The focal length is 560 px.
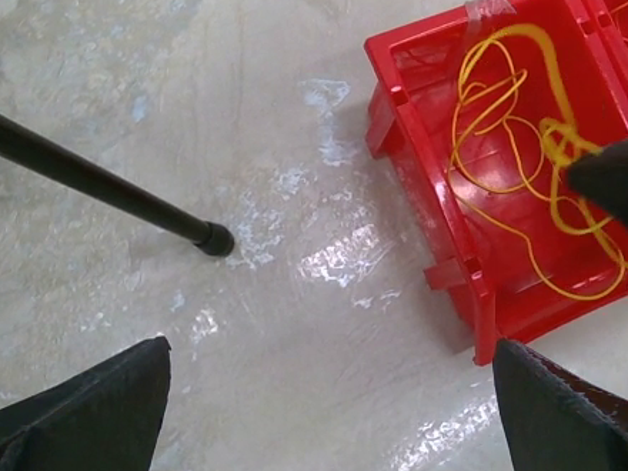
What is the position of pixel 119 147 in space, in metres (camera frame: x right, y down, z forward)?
(-0.116, -0.052, 0.344)

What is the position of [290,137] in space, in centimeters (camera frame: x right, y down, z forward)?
(-1.4, -6.0, 35.0)

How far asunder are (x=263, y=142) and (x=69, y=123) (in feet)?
0.376

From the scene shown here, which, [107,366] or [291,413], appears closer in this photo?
[107,366]

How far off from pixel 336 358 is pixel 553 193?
17.3 centimetres

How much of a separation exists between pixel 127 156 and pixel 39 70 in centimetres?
7.4

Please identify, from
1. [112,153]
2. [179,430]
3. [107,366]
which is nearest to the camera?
[107,366]

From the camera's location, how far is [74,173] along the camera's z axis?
222 millimetres

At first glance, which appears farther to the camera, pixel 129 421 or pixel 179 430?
pixel 179 430

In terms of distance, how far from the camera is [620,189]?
0.220m

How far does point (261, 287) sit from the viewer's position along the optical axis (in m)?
0.334

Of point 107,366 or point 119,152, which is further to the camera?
point 119,152

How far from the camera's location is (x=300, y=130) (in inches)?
13.80

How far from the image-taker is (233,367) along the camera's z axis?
12.81 inches

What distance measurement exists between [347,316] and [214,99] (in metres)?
0.156

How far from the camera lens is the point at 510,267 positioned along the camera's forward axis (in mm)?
339

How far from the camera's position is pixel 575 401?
93 millimetres

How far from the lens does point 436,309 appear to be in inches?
13.20

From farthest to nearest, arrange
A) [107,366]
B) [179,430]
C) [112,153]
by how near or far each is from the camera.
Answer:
[112,153] > [179,430] > [107,366]

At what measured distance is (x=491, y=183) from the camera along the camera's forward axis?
348mm

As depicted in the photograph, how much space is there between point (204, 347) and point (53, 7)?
226mm

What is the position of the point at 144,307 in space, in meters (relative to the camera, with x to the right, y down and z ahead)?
(-0.097, 0.042, 0.329)

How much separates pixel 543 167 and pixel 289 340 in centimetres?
19.5
